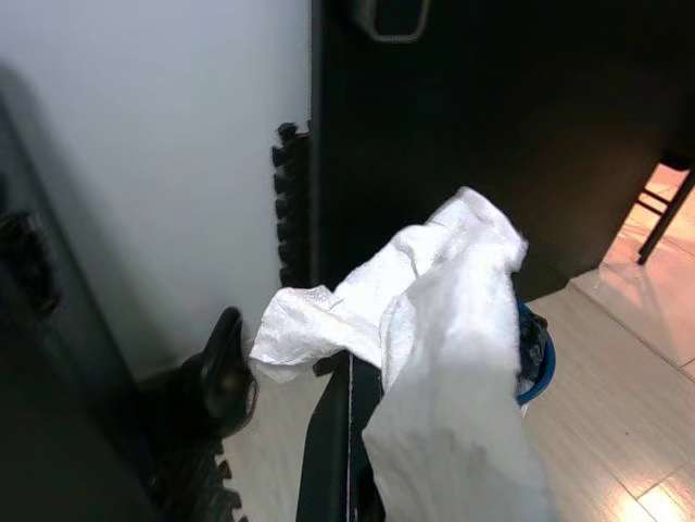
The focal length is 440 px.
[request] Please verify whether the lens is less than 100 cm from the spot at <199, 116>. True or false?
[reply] true
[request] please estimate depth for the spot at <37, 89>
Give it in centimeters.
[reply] 54.9
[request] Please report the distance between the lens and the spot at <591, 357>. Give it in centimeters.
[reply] 116.3
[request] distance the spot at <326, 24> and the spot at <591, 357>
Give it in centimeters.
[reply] 106.6
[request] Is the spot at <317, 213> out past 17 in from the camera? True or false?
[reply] true
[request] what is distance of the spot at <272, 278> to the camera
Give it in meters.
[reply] 0.948
